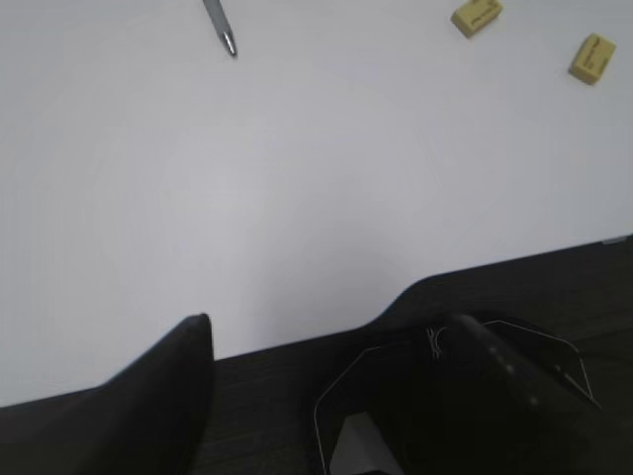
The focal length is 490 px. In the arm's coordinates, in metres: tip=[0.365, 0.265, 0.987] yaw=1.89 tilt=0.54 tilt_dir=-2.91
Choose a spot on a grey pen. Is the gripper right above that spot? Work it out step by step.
Grey pen: at (219, 26)
Spot straight below the gripper: (304, 325)
Gap right in the picture ~ -0.066 m
Gap up in the picture ~ 0.215 m
Picture right, in the arm's axes = (cos(yaw), sin(yaw)) = (cos(1.89), sin(1.89)) = (-0.314, 0.949)
Picture up, in the arm's axes = (-sin(yaw), cos(yaw)) = (-0.949, -0.314)
Move = gap right * picture right + gap up * picture up = -0.066 * (-0.314, 0.949) + 0.215 * (-0.949, -0.314) = (-0.183, -0.130) m
Target = tip + move = (0.365, 0.265) + (-0.183, -0.130) = (0.182, 0.135) m
Distance to move = sqrt((-0.183)**2 + (-0.130)**2) = 0.224 m
Lined up (within 0.02 m)? 0.224 >= 0.02, so no
